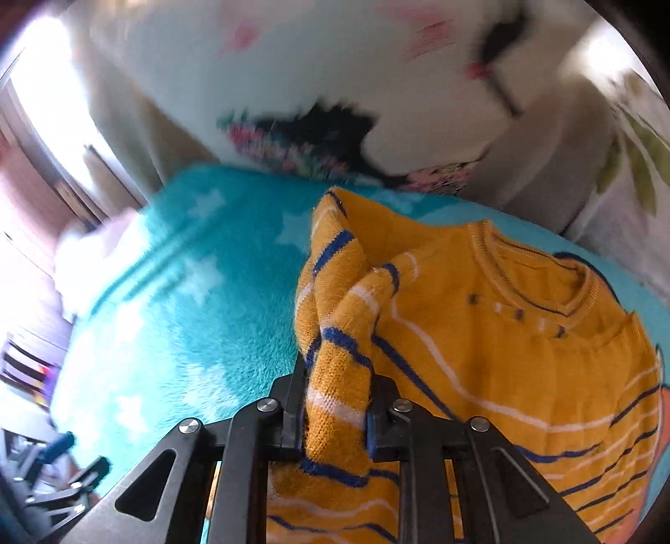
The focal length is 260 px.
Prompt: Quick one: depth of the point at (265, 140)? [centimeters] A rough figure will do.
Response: approx. 21 cm

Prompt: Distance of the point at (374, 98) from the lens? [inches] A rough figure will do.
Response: approx. 5 in

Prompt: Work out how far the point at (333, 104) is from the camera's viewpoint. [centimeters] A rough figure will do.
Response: approx. 15 cm

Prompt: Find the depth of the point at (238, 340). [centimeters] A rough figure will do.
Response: approx. 20 cm

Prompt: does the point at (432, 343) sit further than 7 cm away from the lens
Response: yes

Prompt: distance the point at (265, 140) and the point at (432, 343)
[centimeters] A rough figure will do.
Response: approx. 22 cm

